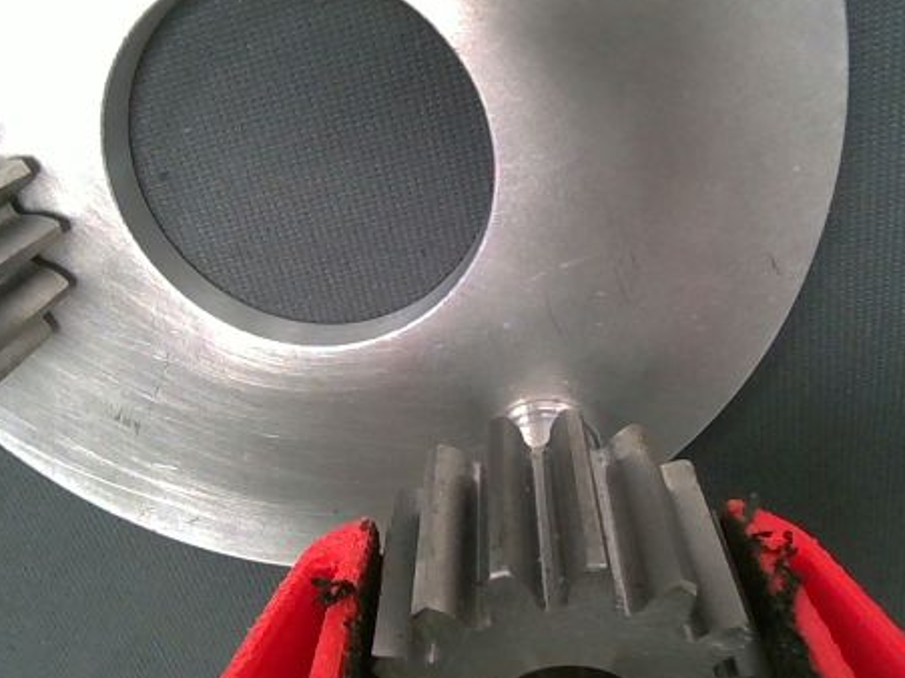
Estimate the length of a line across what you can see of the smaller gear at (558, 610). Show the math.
Actual size ≈ 3.6 cm
Edge pixels: (380, 610), (747, 610)
Size in the image = 747 - 380 = 367 px
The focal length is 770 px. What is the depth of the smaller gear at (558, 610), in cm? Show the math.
Distance = focal length * actual size / size in the image = 770 * 3.6 / 367 = 7.6 cm
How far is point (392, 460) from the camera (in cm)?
12.0
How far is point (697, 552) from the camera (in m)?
0.080
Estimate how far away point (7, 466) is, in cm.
13.2
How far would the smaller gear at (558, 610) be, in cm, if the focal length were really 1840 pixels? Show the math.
Distance = focal length * actual size / size in the image = 1840 * 3.6 / 367 = 18.0 cm
